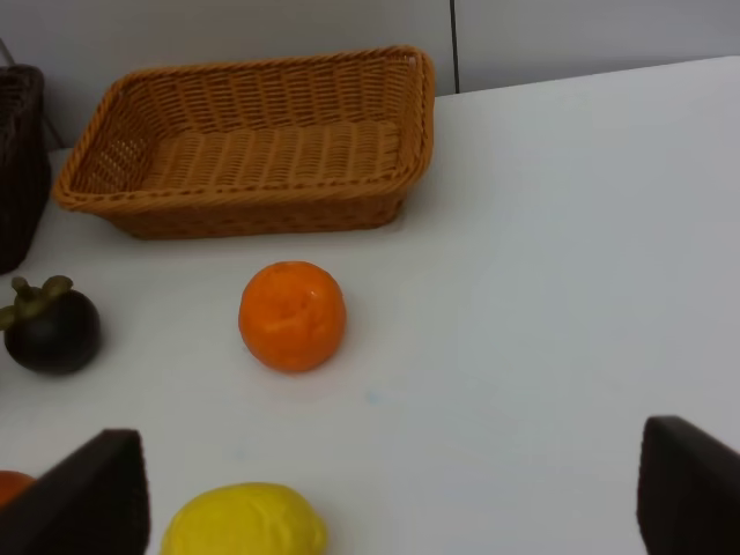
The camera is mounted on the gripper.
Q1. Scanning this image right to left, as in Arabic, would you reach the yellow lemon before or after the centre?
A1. After.

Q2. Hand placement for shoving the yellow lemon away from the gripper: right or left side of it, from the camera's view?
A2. Right.

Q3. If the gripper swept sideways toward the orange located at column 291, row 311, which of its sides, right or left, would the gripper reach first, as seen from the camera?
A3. Right.

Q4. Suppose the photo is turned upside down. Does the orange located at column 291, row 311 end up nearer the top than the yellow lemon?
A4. No.

